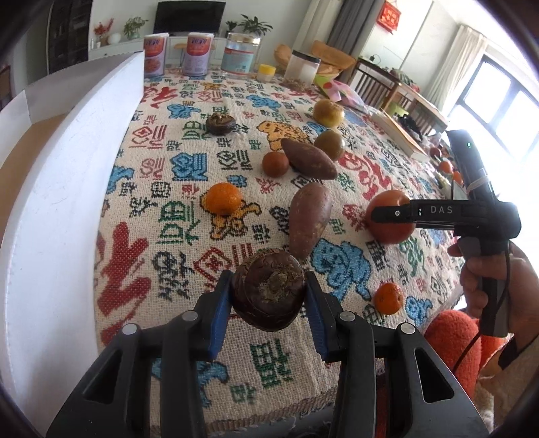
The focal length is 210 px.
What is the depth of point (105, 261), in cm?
13.7
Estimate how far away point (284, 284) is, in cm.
10.6
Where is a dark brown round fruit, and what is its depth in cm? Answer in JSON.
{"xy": [269, 289], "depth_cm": 10.4}
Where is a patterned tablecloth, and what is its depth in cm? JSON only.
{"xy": [175, 215], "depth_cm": 18.3}
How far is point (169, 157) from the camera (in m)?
0.224
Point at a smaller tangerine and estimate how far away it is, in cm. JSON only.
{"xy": [387, 298], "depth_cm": 16.7}
